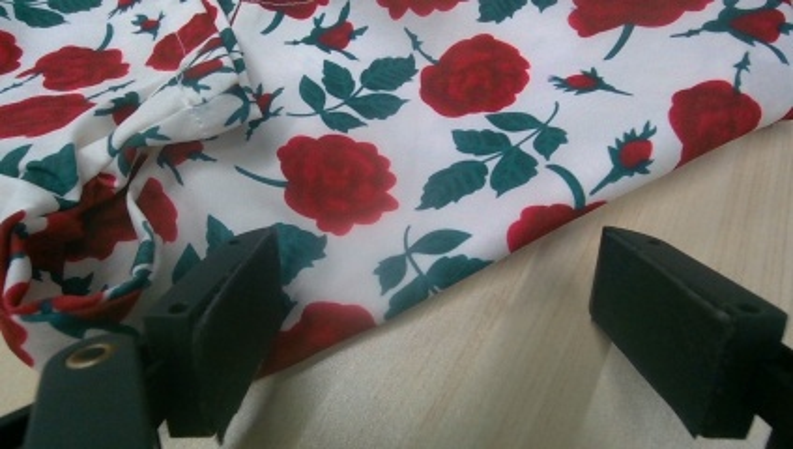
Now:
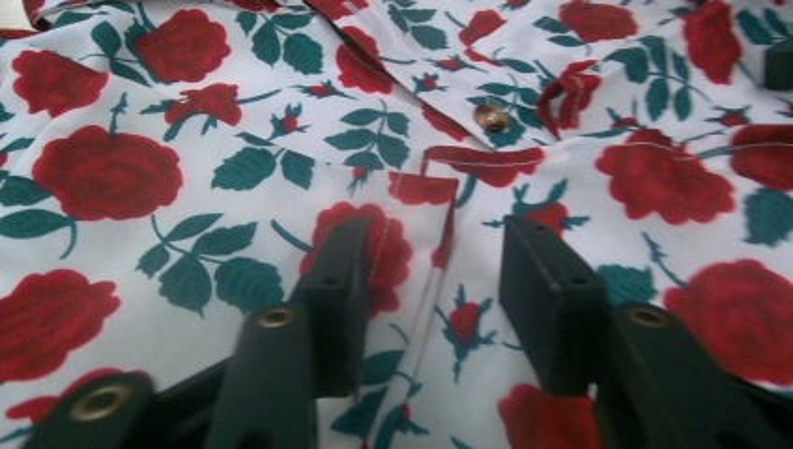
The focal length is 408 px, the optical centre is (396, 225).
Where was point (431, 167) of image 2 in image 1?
[250, 13]
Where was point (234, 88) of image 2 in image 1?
out of view
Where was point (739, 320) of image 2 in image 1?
[474, 79]
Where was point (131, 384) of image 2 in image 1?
on the gripper
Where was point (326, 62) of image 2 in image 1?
out of view
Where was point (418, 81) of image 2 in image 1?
out of view
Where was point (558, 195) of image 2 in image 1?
[346, 17]
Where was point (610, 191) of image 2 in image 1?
[384, 6]
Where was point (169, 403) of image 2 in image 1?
on the gripper
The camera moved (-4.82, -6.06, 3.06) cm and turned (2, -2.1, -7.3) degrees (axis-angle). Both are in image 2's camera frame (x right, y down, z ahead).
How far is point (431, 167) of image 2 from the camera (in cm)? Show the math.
In image 1: (250, 13)
Lens distortion: small
Without the rotation = (250, 13) rotated by (-2, 2.1, 7.3) degrees = (295, 18)
Parallax in y = 18 - 167 = -149 px
Pixels from centre = 18 - 225 = -207 px
Depth = (focal length * move down - pixels from centre * move ahead) / parallax = (408 * (-6.06) - (-207) * 3.06) / (-149) = (-2472.48 - (-633.42)) / (-149) = -1839.06 / (-149) = 12.3 cm
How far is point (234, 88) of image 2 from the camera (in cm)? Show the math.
In image 1: out of view, so can't triangulate
Depth by eye: about 14.4 cm
